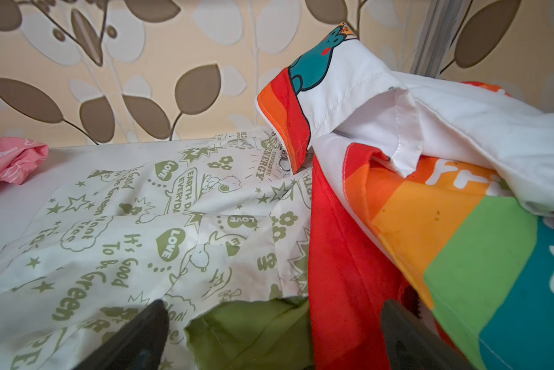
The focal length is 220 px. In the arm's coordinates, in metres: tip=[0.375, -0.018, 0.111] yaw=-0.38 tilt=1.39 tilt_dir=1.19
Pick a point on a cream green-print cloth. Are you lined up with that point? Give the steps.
Cream green-print cloth: pixel (189, 230)
Where the gripper would land, going straight down: (271, 361)
Error right in the image ≈ -0.077 m
Error up in the image ≈ 0.099 m
Image right, in the arm's axes = (cos(yaw), sin(yaw)) = (cos(-0.38), sin(-0.38)) = (0.929, -0.371)
Image up, in the arm's axes = (-sin(yaw), cos(yaw)) = (0.371, 0.929)
Move = error right × image right + error up × image up = -0.077 × (0.929, -0.371) + 0.099 × (0.371, 0.929) = (-0.035, 0.121) m
New position = tip + move = (0.375, -0.018) + (-0.035, 0.121) = (0.340, 0.103) m
Distance to move = √((-0.035)² + 0.121²) = 0.126 m
Lined up (within 0.02 m)? 0.126 ≥ 0.02, so no
